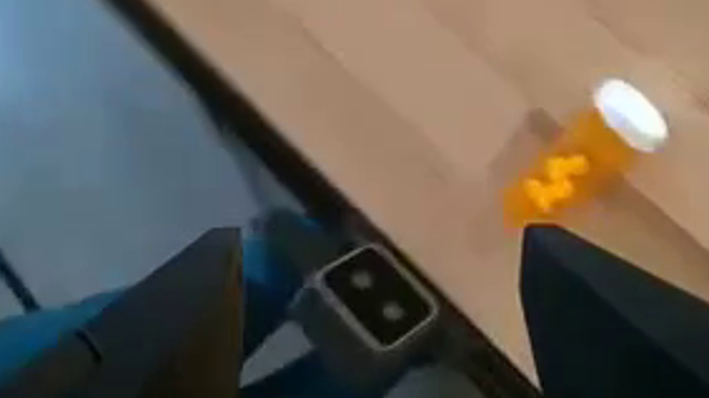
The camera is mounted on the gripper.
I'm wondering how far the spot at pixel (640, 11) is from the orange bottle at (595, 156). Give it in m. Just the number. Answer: 0.053
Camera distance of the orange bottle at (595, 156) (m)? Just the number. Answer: 0.296
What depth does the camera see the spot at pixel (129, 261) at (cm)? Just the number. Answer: 172.2
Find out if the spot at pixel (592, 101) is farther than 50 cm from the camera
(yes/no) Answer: no
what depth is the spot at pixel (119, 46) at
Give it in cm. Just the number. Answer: 158.5
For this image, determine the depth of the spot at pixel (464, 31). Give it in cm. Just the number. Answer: 32.1
